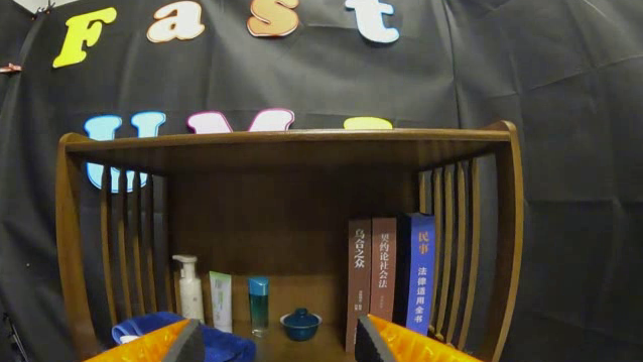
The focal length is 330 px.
[request] In this picture, how far from the camera is the spot at (543, 278)? Tell me briefly.
[reply] Its depth is about 29.7 in.
[request] In this picture, how far from the camera is the spot at (160, 154)? Tell me briefly.
[reply] Its depth is about 15.1 in.
[request] In this picture, how far from the camera is the spot at (245, 259)? Tell me briefly.
[reply] Its depth is about 25.8 in.
[request] In this picture, how far from the camera is the spot at (42, 133)? Tell me briefly.
[reply] Its depth is about 36.4 in.
[request] In this picture, how far from the camera is the spot at (304, 207)? Tell me briefly.
[reply] Its depth is about 26.3 in.
[request] In this picture, how far from the camera is the spot at (179, 131)? Tell me briefly.
[reply] Its depth is about 40.0 in.
